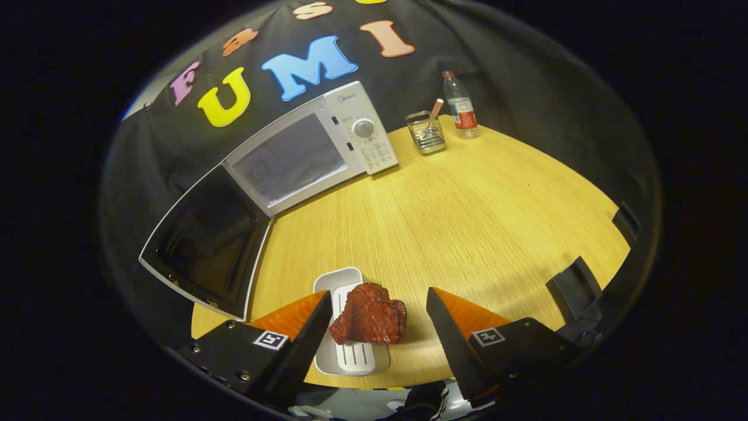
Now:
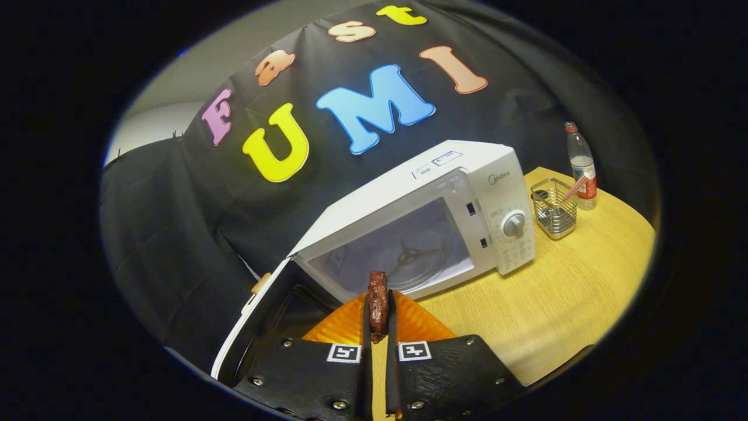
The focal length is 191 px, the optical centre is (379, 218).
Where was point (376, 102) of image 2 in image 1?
[308, 63]
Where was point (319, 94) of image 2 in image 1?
[266, 59]
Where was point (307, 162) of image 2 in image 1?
[246, 109]
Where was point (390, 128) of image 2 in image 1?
[316, 81]
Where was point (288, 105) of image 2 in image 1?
[241, 68]
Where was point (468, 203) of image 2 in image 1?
[332, 117]
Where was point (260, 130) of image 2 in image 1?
[215, 88]
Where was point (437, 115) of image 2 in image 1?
[359, 72]
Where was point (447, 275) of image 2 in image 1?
[328, 177]
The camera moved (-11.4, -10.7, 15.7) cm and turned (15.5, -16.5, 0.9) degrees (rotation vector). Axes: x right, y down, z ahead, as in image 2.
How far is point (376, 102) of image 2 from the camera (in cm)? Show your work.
Same point in image 1: (308, 63)
Lens distortion: too large to triangulate
Depth ≈ 55.4 cm
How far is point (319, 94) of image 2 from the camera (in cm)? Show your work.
Same point in image 1: (266, 59)
Lens distortion: too large to triangulate
Depth ≈ 55.1 cm
